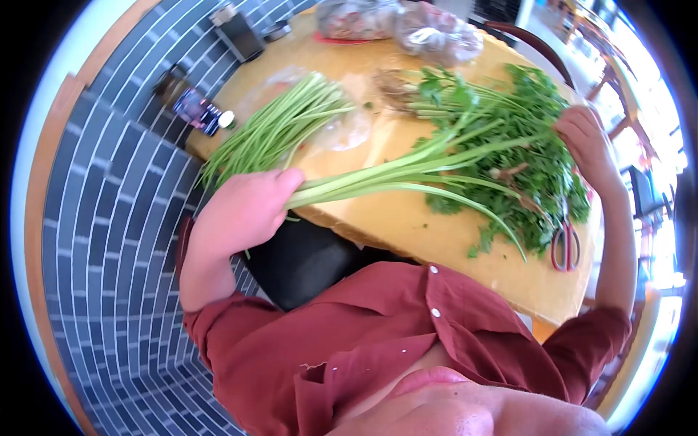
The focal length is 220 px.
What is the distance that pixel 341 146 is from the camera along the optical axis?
0.368m

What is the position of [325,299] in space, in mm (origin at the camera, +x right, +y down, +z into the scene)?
(-29, 87, 240)

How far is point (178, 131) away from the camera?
1.749 feet

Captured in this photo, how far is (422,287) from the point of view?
10.42 inches

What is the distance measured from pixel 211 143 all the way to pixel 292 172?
0.466 m

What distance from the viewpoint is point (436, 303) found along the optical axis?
0.244 metres

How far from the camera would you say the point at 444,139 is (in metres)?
0.220

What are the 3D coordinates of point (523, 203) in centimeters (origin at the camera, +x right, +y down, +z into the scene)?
(28.8, -3.2, 29.0)

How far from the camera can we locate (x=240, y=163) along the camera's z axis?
0.396m

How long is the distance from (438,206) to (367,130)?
0.198 meters

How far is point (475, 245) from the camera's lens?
33.4 centimetres

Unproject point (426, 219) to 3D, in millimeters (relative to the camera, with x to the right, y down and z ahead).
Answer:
(129, -5, 369)

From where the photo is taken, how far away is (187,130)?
0.554 metres

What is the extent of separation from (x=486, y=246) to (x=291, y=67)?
1.799ft

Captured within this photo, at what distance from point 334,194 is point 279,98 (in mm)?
291

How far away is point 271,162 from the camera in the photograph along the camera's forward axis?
16.65 inches
